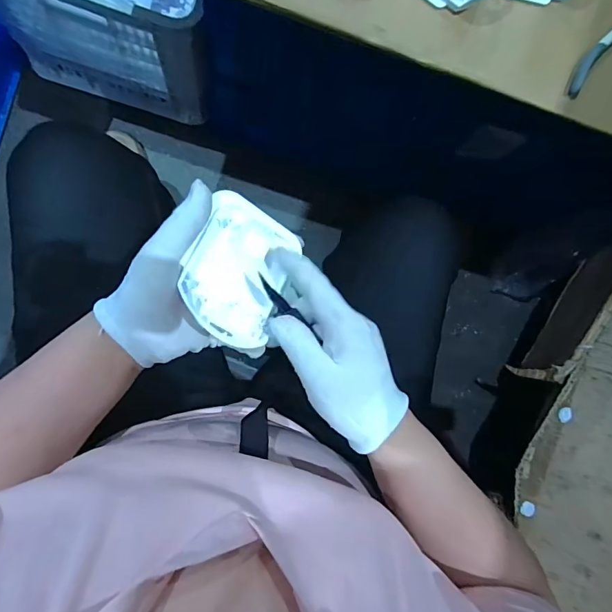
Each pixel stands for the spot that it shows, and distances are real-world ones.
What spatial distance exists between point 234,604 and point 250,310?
0.623ft

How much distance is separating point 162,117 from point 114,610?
2.900 ft

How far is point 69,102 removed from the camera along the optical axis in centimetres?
83.6

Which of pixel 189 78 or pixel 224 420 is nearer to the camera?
pixel 224 420

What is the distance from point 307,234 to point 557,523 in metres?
0.685

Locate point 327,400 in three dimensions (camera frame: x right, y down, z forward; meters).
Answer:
(0.013, 0.066, 0.294)

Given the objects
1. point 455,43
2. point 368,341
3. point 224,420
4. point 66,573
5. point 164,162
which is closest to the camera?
point 66,573

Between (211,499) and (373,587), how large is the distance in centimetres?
10.5

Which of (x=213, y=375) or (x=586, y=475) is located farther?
(x=586, y=475)

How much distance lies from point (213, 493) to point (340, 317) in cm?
14.0

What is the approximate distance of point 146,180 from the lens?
44.8 cm

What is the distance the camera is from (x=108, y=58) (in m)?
0.680

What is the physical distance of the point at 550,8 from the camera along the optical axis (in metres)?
0.430

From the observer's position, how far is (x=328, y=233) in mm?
912

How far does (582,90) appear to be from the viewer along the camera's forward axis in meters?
0.435

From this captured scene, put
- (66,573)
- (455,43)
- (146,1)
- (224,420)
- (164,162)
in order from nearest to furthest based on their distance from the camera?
(66,573)
(224,420)
(455,43)
(146,1)
(164,162)

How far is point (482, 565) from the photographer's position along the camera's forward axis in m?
0.321

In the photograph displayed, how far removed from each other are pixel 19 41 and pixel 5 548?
2.858 ft

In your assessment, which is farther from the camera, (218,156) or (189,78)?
(218,156)

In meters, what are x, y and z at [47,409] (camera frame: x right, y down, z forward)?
(-0.191, 0.076, 0.301)

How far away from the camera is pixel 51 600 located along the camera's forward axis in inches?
7.35

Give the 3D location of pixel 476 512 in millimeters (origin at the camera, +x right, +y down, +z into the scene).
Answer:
(131, 161, 333)

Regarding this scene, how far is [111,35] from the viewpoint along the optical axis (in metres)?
0.621
